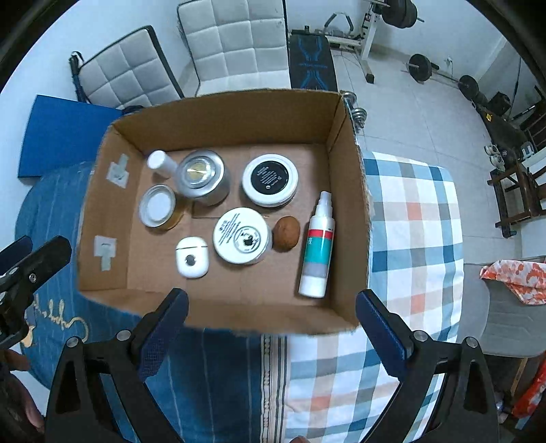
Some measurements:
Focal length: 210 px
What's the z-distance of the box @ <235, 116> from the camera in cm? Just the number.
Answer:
24.2
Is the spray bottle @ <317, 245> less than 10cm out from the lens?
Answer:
nope
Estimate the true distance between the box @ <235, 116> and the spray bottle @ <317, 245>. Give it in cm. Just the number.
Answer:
19.4
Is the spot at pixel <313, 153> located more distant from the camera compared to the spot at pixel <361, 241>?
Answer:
yep
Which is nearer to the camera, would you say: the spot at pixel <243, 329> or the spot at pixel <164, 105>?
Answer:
spot at pixel <243, 329>
